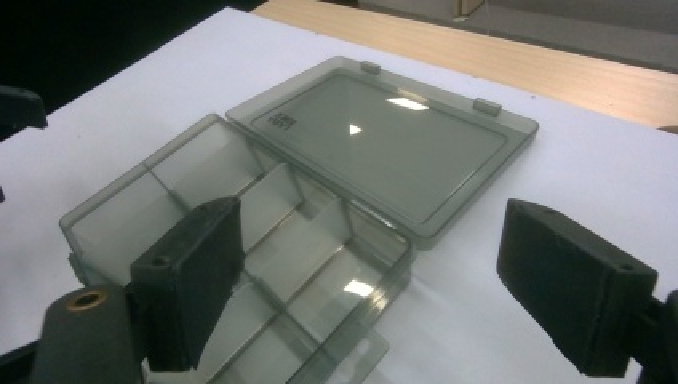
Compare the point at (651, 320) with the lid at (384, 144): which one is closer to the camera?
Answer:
Comparing how far the point at (651, 320) and the lid at (384, 144) are from the camera, the nearer is the point at (651, 320).
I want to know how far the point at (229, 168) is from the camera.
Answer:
The depth at the point at (229, 168) is 25.0 centimeters.
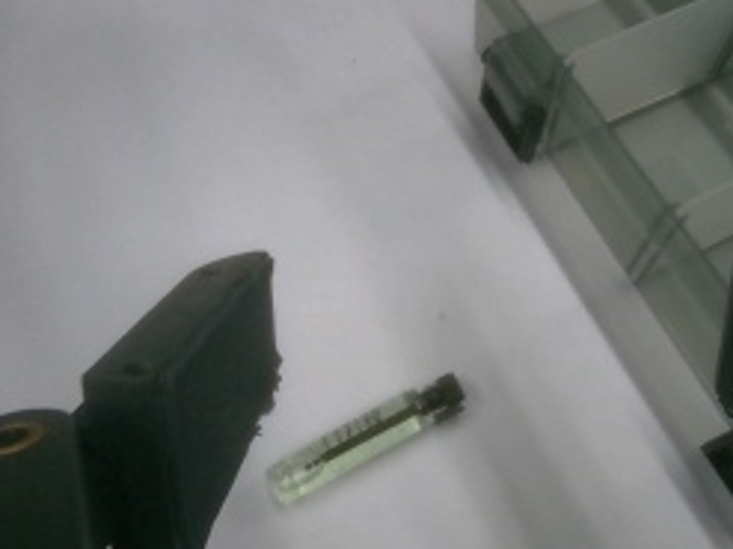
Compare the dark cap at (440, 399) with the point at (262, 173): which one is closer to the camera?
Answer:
Comparing how far the dark cap at (440, 399) and the point at (262, 173) are from the camera, the nearer is the dark cap at (440, 399).
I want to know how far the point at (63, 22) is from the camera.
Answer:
The depth at the point at (63, 22) is 23.3 centimeters.
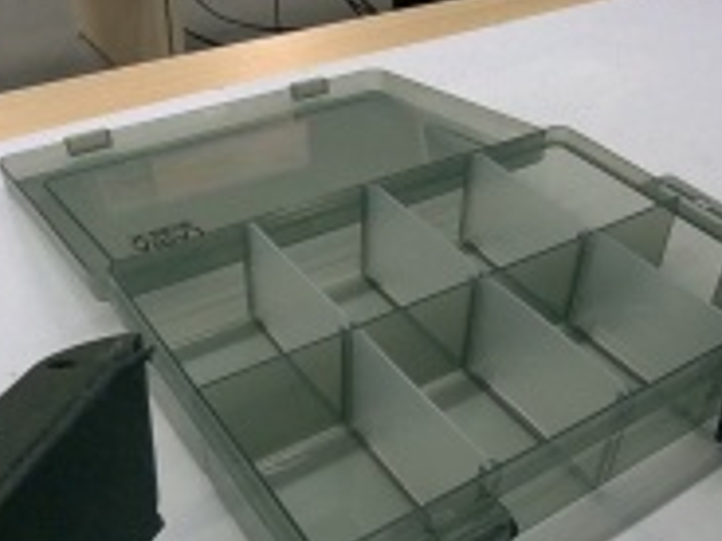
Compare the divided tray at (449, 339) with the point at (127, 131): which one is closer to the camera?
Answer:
Comparing how far the divided tray at (449, 339) and the point at (127, 131) are from the camera, the nearer is the divided tray at (449, 339).
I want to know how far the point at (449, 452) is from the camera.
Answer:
The depth at the point at (449, 452) is 21.8 centimeters.
